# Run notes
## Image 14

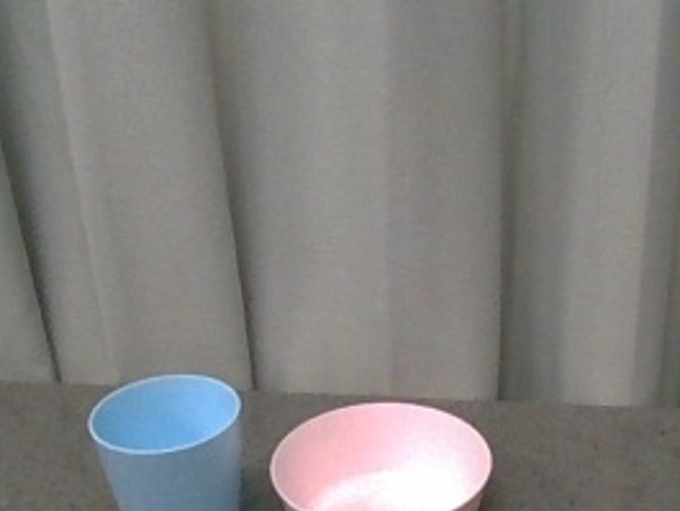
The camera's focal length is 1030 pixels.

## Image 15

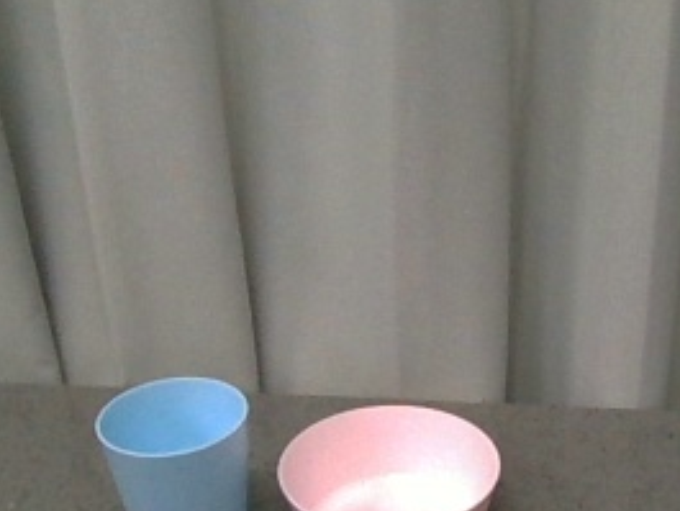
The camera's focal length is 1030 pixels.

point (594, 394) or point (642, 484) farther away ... point (594, 394)
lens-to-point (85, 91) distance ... 62.9 cm
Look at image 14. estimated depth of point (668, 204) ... 62.8 cm
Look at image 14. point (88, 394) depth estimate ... 72.0 cm
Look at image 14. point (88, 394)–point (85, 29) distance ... 24.7 cm
